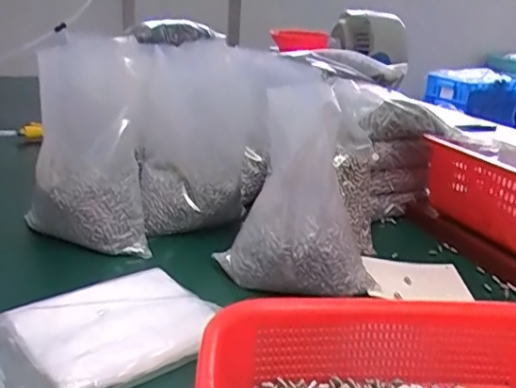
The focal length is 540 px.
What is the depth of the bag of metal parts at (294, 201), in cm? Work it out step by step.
Endpoints: (294, 85), (294, 294)
Real size ≈ 20.8 cm
Size in the image = 294 - 85 = 209 px
Distance = focal length × real size / size in the image = 540 × 20.8 / 209 = 53.7 cm
